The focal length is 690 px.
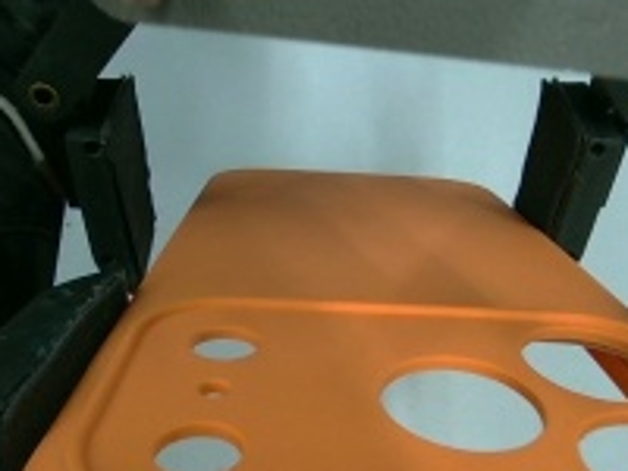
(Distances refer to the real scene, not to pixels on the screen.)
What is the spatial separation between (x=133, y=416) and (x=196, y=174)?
0.532 feet

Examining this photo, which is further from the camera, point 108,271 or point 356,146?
point 356,146

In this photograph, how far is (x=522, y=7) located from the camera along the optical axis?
87 millimetres

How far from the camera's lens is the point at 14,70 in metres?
0.119

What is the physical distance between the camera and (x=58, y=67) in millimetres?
114

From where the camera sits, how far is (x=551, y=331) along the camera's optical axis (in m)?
0.085

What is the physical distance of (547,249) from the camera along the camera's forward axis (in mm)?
117

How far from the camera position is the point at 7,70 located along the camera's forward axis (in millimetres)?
119

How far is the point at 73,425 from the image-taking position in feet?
0.212

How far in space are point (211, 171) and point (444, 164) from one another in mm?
78

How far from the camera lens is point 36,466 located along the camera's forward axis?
0.199ft

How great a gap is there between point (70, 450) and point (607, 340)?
64 millimetres

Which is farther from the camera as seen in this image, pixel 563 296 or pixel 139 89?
pixel 139 89

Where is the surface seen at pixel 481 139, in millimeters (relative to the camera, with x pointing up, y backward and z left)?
(33, -236, -58)

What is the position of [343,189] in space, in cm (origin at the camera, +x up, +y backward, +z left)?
(1.0, -15.8, -0.7)

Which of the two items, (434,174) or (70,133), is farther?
(434,174)

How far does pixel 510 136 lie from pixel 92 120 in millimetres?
157

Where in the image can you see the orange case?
[422,441]
